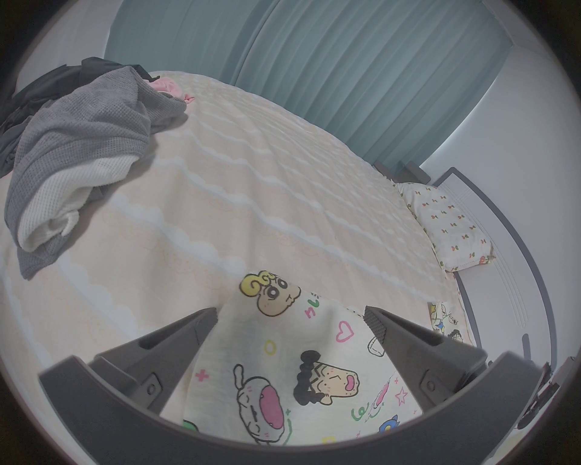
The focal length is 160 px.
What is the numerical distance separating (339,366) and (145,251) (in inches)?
7.30

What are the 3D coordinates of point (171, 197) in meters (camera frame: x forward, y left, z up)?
(0.130, 0.115, 0.035)

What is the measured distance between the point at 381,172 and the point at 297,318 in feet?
4.62

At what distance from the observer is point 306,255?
17.4cm

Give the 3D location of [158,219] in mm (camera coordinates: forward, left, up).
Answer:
(112, 113, 12)

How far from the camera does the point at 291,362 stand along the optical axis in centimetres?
9.7

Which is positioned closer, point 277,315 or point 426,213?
point 277,315

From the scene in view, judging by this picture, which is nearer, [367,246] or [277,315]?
[277,315]

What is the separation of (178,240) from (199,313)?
0.07m

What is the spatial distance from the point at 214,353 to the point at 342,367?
108mm

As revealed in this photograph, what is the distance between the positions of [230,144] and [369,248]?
30.3 centimetres

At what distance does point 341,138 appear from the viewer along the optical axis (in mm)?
1111

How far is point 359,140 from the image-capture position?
43.62 inches

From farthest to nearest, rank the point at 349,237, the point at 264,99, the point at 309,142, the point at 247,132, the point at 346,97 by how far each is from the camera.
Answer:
the point at 346,97
the point at 264,99
the point at 309,142
the point at 247,132
the point at 349,237

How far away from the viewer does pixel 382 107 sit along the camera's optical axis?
869 mm

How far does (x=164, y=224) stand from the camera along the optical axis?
11.2 cm

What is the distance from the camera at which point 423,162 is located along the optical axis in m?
1.12

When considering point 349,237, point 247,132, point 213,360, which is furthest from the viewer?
point 247,132

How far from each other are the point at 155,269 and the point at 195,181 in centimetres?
10.9

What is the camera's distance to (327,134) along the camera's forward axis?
75.6 cm

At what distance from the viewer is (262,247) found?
0.497ft

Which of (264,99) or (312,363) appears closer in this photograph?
(312,363)

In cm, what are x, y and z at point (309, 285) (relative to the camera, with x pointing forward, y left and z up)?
(15.1, -2.0, -5.2)
